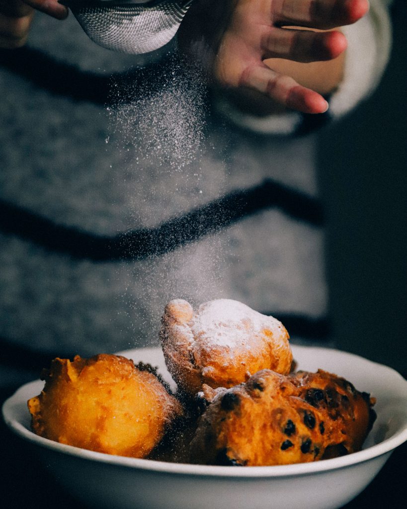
(1) Say the depth of the fried dough ball located at <282, 420>. [mm] Roughly is fine.
Solution: 376
(2) Please tell me how long the fried dough ball located at <282, 420> is. [mm] Roughly is fine.
Solution: 90
